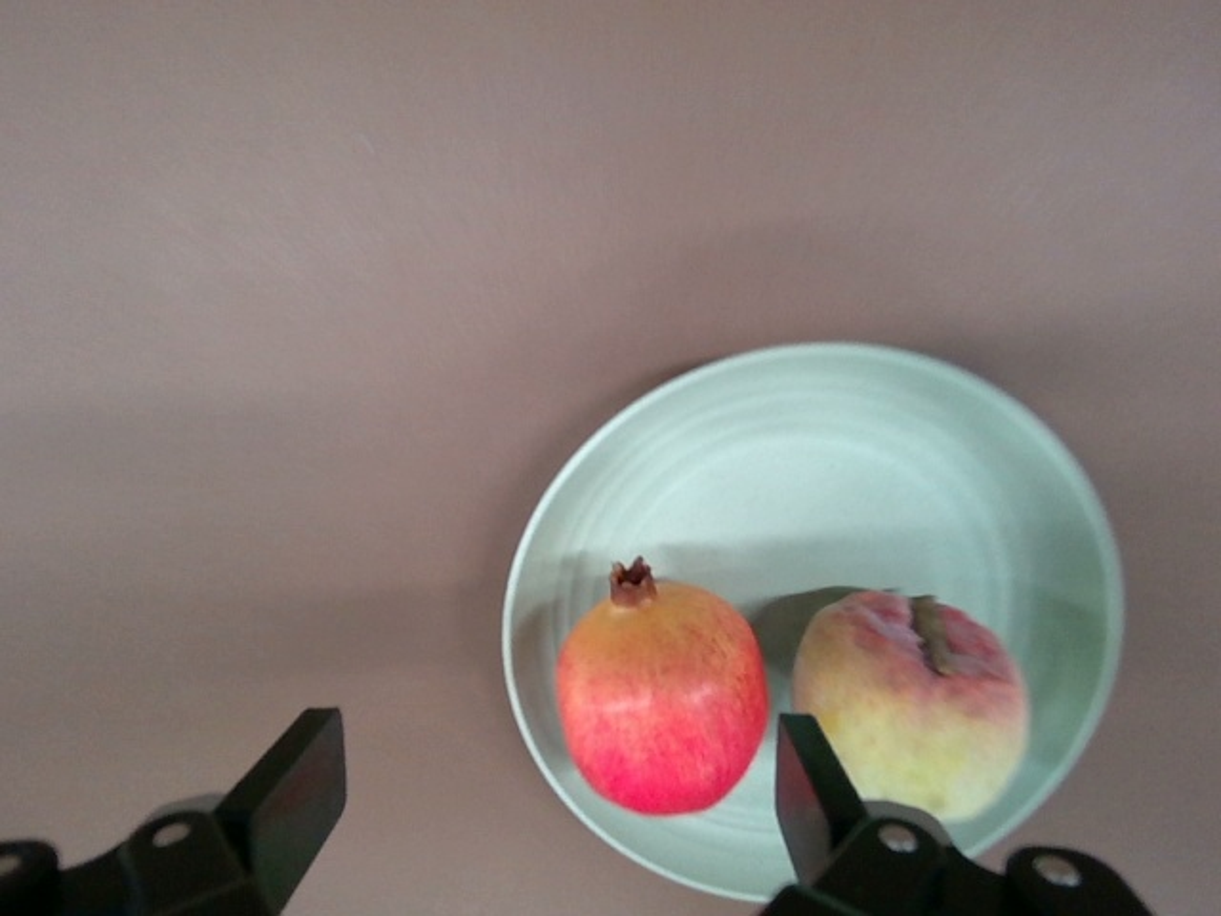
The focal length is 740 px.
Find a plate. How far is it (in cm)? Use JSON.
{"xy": [777, 476], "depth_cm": 28.9}
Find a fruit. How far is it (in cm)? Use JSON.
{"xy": [659, 668], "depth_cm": 23.2}
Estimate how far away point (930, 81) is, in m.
0.260
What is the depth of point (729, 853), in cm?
30.7
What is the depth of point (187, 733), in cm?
32.5
